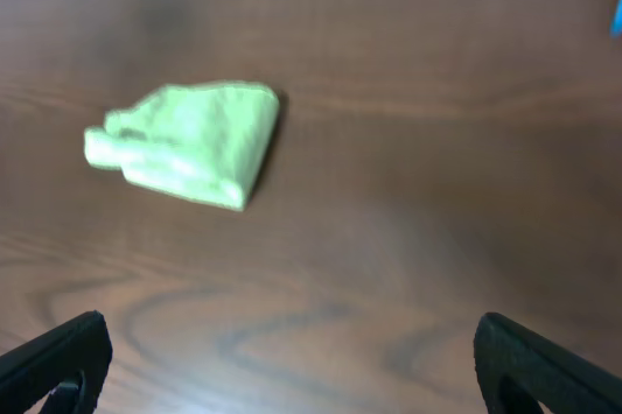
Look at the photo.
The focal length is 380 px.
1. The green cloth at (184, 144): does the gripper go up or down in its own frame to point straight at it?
down
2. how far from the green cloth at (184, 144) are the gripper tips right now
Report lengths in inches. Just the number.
11.0
